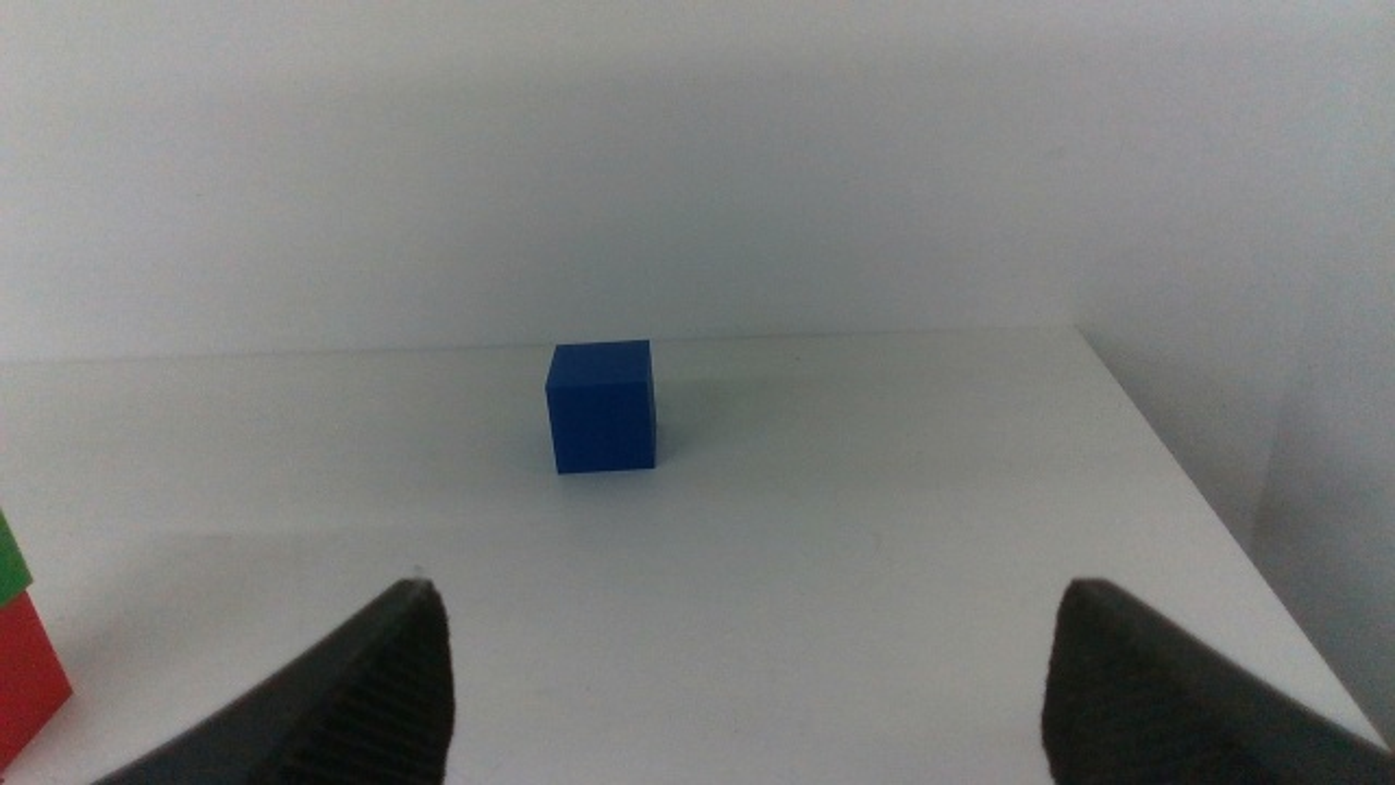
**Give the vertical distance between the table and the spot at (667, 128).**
It's 138 mm up.

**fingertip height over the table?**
I'd estimate 184 mm.

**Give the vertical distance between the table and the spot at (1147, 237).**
Its height is 65 mm.

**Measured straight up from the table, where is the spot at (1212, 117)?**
Its height is 139 mm.

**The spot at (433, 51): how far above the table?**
It's 185 mm up.

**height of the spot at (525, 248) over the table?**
Its height is 63 mm.

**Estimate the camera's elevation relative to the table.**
The camera is at 265 mm.

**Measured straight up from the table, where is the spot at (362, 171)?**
Its height is 114 mm.

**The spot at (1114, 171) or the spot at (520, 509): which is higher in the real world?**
The spot at (1114, 171) is higher.

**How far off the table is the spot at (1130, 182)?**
It's 100 mm up.

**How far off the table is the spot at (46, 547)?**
It's 0 mm up.

